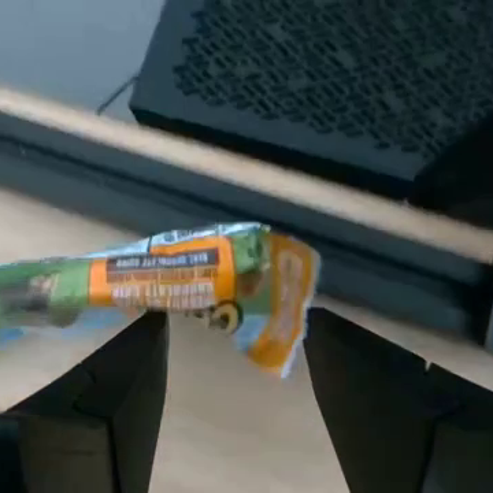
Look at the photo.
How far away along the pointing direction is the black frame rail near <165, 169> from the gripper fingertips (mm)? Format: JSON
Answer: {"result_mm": 30}
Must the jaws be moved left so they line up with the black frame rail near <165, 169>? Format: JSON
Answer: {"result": true}
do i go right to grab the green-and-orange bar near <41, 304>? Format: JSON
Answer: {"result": false}
